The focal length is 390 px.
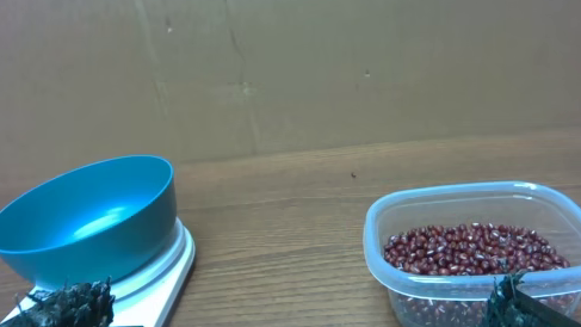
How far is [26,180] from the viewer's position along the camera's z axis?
28.69 inches

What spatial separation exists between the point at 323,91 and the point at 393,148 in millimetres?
138

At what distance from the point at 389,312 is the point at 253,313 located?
4.61 inches

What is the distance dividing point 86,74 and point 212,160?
247mm

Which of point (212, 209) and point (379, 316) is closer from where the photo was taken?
point (379, 316)

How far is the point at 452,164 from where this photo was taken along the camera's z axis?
519mm

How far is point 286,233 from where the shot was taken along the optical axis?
441 millimetres

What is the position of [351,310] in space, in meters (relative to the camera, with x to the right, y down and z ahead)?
(0.051, 0.124, 0.325)

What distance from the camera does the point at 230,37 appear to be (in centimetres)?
58.1

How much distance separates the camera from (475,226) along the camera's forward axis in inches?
12.93

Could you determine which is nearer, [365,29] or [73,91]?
[365,29]

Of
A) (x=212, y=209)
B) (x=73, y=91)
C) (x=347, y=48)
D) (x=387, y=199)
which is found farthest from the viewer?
(x=73, y=91)

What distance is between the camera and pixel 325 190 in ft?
1.69

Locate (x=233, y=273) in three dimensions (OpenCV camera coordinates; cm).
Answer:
(-5.8, 11.2, 39.5)

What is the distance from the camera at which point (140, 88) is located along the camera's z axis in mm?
637

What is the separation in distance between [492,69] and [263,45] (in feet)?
1.10

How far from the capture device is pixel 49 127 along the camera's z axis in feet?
2.27

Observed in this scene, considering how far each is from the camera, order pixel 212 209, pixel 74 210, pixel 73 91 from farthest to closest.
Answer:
pixel 73 91
pixel 212 209
pixel 74 210

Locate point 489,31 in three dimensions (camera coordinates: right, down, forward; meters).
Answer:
(0.277, -0.183, 0.528)

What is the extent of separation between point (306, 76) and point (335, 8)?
0.349ft

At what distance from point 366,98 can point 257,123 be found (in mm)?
180

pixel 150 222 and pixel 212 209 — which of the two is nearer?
pixel 150 222

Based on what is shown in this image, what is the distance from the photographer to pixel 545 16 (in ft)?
1.67
